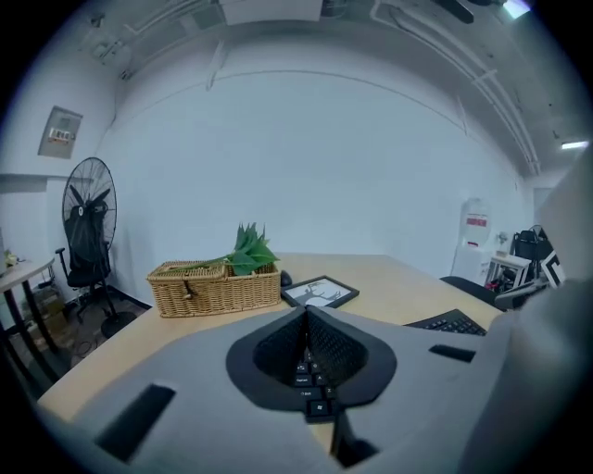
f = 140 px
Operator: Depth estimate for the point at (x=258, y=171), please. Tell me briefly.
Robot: The distance from the camera to the point at (x=258, y=171) is 79.1 cm.
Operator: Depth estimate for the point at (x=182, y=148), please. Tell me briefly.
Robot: The distance from the camera to the point at (x=182, y=148) is 74.1 cm.
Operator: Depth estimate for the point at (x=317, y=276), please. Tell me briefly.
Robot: The distance from the camera to the point at (x=317, y=276) is 52.4 cm.
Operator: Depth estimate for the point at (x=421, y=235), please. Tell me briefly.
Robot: The distance from the camera to the point at (x=421, y=235) is 87.4 cm.
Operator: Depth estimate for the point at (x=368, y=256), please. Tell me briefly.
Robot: The distance from the camera to the point at (x=368, y=256) is 82.4 cm.
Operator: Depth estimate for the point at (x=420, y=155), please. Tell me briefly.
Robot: The distance from the camera to the point at (x=420, y=155) is 78.3 cm.
